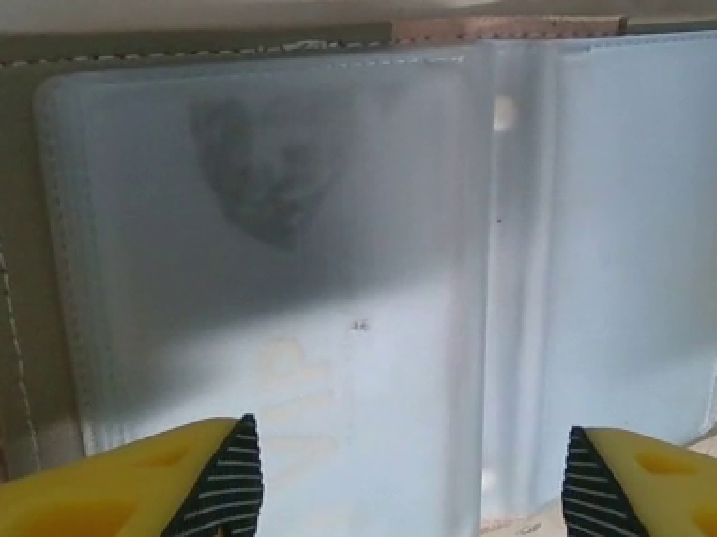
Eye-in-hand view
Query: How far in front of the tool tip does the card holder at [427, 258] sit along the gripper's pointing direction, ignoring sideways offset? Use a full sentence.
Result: The forward distance from the fingertips along the gripper's pointing direction to the card holder at [427, 258] is 0.030 m.
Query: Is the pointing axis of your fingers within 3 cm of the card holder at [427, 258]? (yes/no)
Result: Yes
